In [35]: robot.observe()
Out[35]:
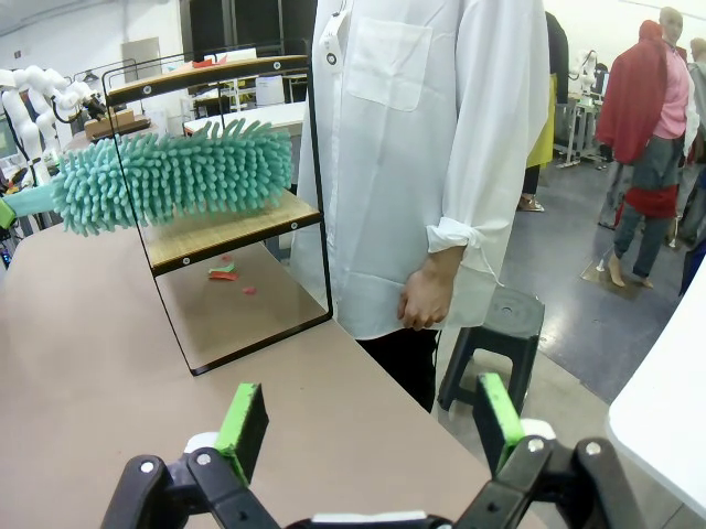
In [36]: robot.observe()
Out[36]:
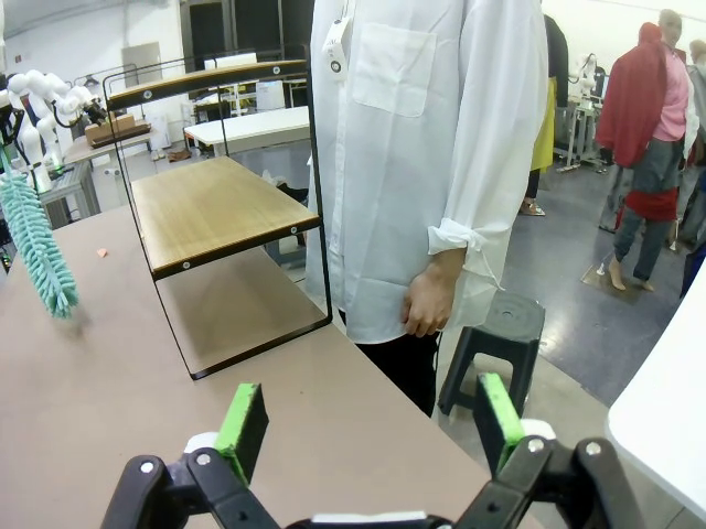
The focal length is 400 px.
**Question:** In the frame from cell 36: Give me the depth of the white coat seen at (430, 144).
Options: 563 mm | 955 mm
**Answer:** 563 mm

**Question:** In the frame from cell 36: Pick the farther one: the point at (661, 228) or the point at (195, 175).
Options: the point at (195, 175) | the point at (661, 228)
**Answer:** the point at (661, 228)

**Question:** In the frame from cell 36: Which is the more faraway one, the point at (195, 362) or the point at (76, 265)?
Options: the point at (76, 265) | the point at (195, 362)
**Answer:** the point at (76, 265)

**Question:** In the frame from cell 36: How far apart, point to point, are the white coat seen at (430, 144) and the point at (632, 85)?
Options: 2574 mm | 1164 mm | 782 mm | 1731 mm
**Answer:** 1731 mm

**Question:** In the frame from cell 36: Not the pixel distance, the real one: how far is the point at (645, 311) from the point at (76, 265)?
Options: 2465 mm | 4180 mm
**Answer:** 2465 mm

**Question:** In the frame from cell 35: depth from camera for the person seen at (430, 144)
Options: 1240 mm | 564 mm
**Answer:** 564 mm

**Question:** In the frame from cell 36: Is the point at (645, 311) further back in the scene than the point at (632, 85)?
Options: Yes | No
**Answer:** Yes

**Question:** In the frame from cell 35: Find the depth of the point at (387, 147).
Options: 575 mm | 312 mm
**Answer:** 575 mm

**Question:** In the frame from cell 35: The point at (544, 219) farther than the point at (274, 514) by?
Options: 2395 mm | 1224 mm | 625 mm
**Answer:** 2395 mm

